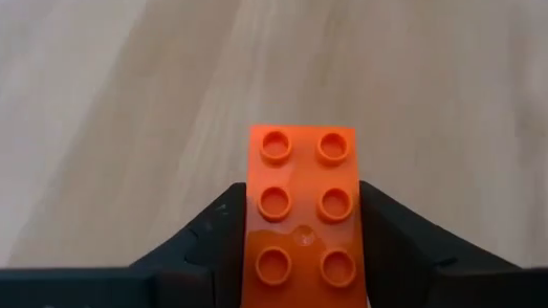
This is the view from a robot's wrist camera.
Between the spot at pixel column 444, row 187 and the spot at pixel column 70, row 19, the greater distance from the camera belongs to the spot at pixel column 70, row 19.
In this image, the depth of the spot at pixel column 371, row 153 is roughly 0.14m.
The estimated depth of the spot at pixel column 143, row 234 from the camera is 0.12m.
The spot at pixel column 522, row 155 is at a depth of 0.14m.
